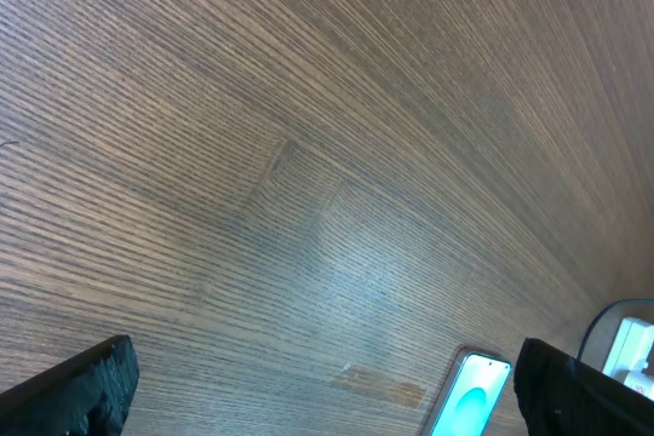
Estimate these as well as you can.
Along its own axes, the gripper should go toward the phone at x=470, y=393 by 4 inches right and 7 inches down.
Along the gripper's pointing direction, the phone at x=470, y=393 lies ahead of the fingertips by 5 inches.
